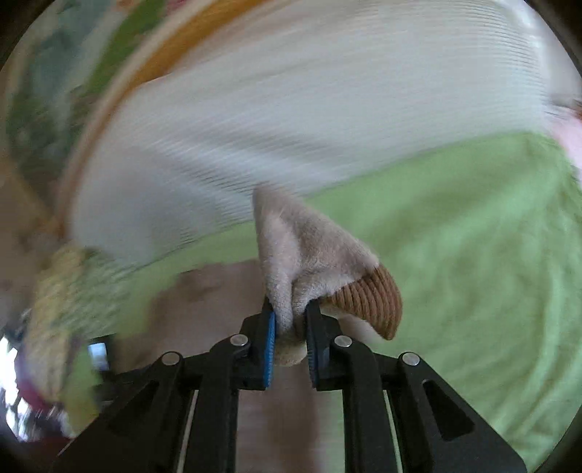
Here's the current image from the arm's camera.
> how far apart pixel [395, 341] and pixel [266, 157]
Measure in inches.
11.4in.
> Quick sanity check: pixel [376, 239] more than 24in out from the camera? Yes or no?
No.
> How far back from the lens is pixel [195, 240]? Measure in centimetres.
45.1cm.
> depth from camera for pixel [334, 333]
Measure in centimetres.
8.3cm.
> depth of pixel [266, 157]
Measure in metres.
0.309m.
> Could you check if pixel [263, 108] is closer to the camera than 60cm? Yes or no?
Yes.
